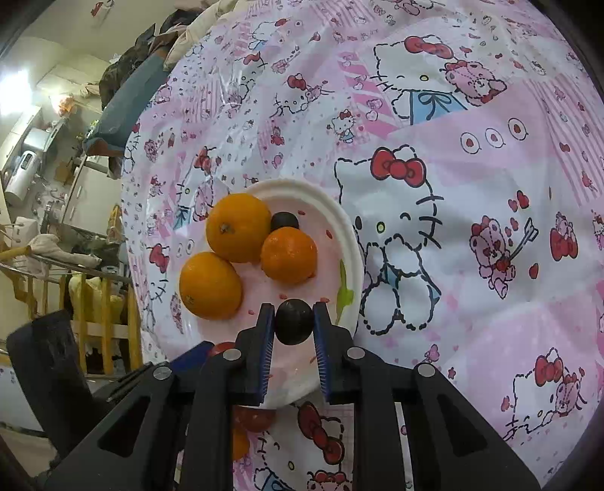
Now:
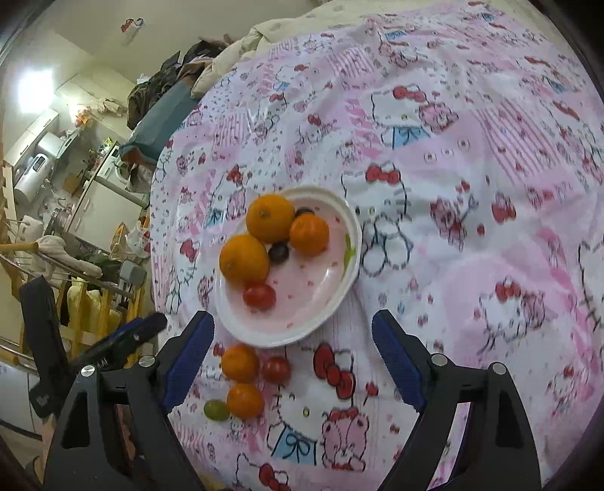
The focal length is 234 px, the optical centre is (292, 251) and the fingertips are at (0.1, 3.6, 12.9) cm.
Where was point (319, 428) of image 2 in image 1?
[304, 484]
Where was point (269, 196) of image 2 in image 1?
[236, 198]
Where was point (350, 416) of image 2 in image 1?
[336, 481]
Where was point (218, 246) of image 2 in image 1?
[185, 258]
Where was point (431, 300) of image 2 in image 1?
[452, 375]
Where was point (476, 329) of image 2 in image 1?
[500, 422]
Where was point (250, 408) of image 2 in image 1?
[234, 452]
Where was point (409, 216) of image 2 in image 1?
[438, 242]
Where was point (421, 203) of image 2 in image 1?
[458, 222]
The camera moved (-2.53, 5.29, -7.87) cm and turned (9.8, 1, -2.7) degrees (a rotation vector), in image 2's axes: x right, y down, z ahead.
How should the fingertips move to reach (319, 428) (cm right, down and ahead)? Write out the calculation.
Match in image 1: (304, 484)
Lens distortion: too large to triangulate
Depth by eye ≈ 16.5 cm
Right of the camera ≈ 2.4 cm
Down from the camera ≈ 16.0 cm
From the fingertips = (right, down, depth) - fingertips = (2.4, 16.0, 16.5) - (0.1, 3.6, 12.9) = (2.3, 12.4, 3.6) cm
Would closing now pinch that exact spot? no
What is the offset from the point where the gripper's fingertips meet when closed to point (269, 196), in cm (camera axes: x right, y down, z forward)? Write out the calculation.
Match in image 1: (236, 198)
Lens distortion: small
With the camera's turn undone = (236, 198) rotated by (-9.8, -1, 2.7) degrees = (235, 236)
Disparity in y = 236 - 196 = 40 px
Pixels from centre = 236 - 251 = -15 px
Depth = (focal length * move down - pixels from centre * move ahead) / disparity = (234 * 5.29 - (-15) * (-7.87)) / 40 = (1237.86 - 118.05) / 40 = 1119.81 / 40 = 28.0 cm
Right of the camera = (x - centre x) * depth / focal length = (269 - 292) * 28.0 / 234 = -2.8 cm
Down from the camera = (y - centre y) * depth / focal length = (196 - 251) * 28.0 / 234 = -6.6 cm
From the fingertips = (right, down, depth) - fingertips = (-2.8, -6.6, 28.0) - (0.1, 3.6, 12.9) = (-2.9, -10.2, 15.1) cm
Would closing now pinch that exact spot? no
